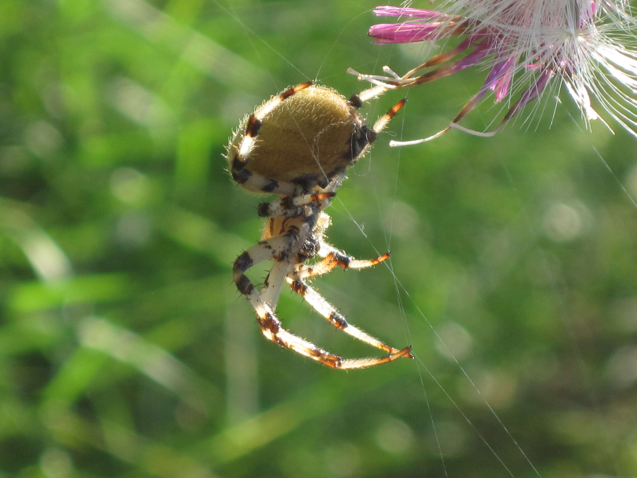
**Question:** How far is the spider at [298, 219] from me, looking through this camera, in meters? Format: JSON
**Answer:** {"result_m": 0.103}

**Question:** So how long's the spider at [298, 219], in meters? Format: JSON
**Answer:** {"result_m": 0.027}

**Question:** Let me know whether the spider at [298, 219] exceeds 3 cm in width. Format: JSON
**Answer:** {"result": false}

